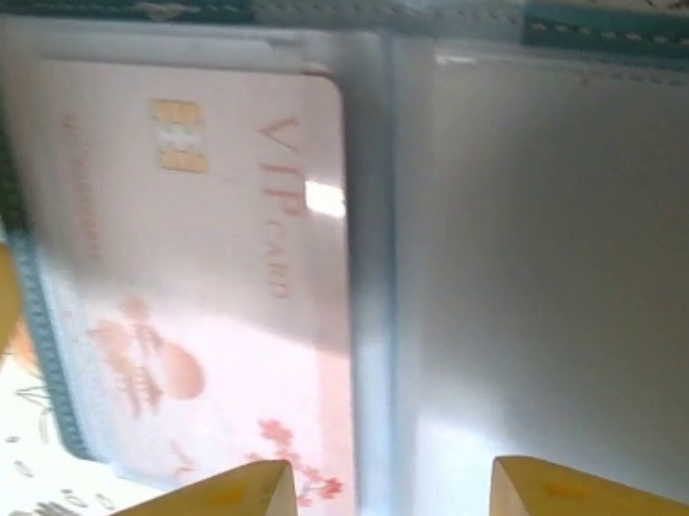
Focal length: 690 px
In this camera frame, the fingers aim at the card at x=205, y=281 once they move up.
Right now, the holder at x=661, y=281 is 2 inches from the gripper tips.
Compared with the jaws, the card at x=205, y=281 is off to the left.
